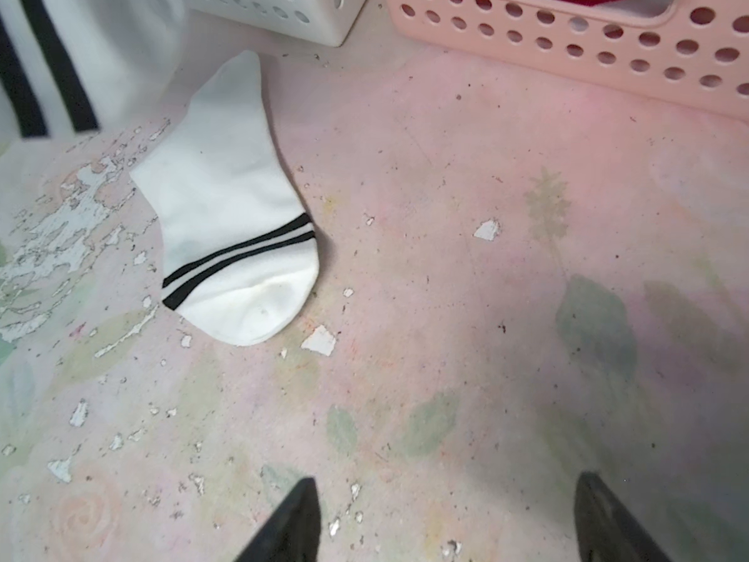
On the horizontal axis of the image, the gripper is positioned relative to the loose sock on the right.
Side of the pink basket at (x=545, y=39) the gripper is on (as seen in the image): left
Vertical direction in the photo, the pink basket at (x=545, y=39) to the loose sock: down.
